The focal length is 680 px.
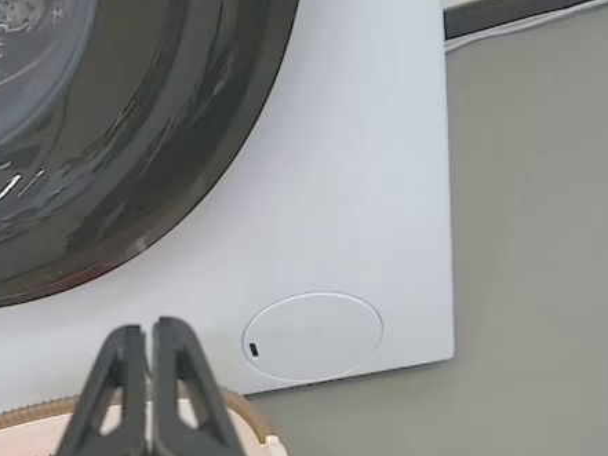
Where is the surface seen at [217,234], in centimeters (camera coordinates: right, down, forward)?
(-6.0, 0.5, 47.2)

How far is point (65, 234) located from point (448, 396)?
355 mm

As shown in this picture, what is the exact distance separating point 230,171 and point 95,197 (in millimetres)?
89

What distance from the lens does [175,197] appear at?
407mm

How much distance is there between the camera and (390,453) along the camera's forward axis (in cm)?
57.7

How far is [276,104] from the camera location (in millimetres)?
411

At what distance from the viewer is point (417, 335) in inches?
22.76

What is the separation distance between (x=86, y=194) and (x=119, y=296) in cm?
12.2

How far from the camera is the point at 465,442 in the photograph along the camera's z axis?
57.6cm

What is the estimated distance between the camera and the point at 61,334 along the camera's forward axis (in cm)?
51.9

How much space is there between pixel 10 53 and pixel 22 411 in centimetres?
26.0

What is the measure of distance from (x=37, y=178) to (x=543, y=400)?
43.2 cm

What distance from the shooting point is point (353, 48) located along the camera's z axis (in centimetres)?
39.6

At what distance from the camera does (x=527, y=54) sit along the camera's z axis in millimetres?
894

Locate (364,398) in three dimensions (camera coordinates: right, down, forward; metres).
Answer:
(0.050, 0.148, 0.615)

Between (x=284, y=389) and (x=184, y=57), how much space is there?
0.370m

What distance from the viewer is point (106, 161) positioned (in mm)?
391

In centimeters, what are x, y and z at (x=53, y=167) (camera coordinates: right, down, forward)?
(-15.2, -3.7, 39.4)
